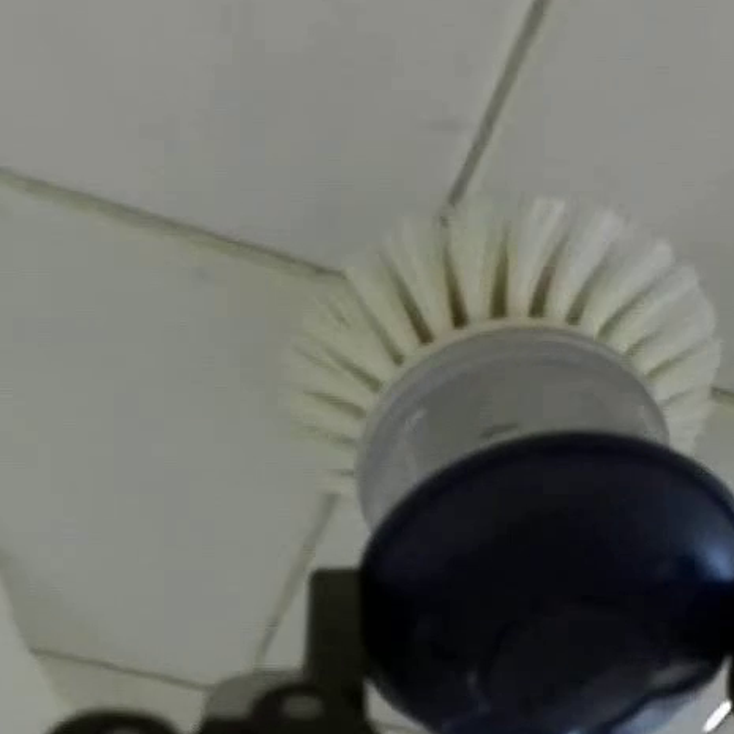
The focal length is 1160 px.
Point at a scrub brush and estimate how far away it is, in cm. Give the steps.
Pixel: (485, 272)
Endpoints: (290, 361), (713, 309)
Apparent span = √((713 - 290)² + (361 - 309)²) = 426 px
Real span ≈ 7.2 cm
Depth = focal length × real span / apparent span = 1160 × 7.2 / 426 = 19.6 cm
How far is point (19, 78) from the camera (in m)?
0.176
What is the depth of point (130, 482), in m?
0.229
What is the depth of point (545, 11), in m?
0.169
